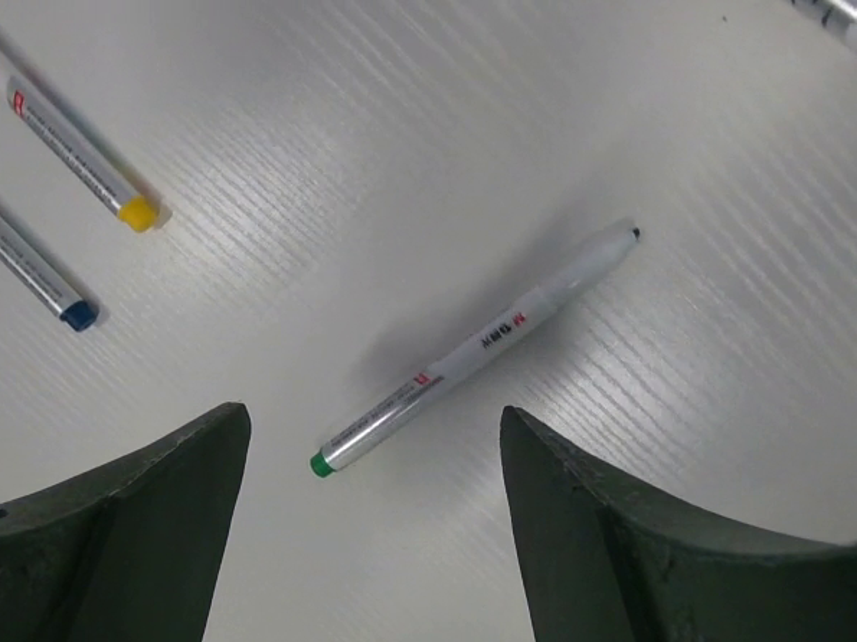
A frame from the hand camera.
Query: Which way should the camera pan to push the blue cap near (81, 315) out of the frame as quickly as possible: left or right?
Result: right
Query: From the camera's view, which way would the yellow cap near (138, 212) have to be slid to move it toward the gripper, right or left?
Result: right
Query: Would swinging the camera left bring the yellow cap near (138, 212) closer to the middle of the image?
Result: yes
